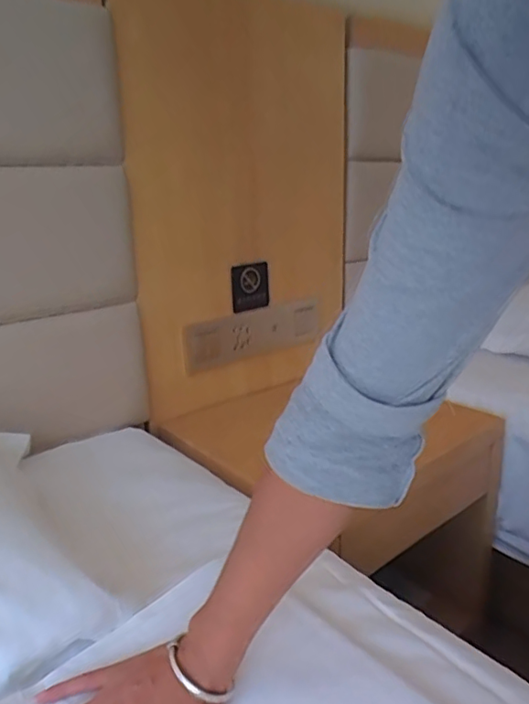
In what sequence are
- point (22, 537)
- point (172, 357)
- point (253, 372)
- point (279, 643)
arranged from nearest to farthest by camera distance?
point (279, 643)
point (22, 537)
point (172, 357)
point (253, 372)

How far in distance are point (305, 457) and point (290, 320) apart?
2.816ft

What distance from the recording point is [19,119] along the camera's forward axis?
81.6cm

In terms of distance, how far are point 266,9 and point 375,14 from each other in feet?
1.036

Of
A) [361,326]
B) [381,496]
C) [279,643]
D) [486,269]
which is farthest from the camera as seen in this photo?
[279,643]

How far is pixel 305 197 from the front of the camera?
4.026 feet

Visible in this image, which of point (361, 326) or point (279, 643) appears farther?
point (279, 643)

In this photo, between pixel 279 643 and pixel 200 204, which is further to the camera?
pixel 200 204

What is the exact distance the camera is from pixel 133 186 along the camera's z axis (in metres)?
0.936

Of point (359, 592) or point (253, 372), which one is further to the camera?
point (253, 372)

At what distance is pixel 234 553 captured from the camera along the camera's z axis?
431mm

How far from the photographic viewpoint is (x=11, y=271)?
3.277ft

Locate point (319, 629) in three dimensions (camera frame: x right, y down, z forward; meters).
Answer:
(0.052, 0.259, 0.516)

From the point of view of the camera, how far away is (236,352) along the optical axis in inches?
45.05

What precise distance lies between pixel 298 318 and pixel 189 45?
574mm

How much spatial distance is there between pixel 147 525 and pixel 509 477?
74.5cm

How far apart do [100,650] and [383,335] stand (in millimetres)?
380

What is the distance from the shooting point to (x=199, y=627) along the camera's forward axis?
447 millimetres

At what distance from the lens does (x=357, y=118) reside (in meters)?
1.272

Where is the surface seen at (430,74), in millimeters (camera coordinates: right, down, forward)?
(74, -124, 246)

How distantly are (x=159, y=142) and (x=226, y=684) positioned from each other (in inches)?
33.36

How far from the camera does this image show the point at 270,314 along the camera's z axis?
116.8 centimetres

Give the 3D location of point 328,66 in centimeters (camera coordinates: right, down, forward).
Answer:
(13.8, -62.0, 120.2)
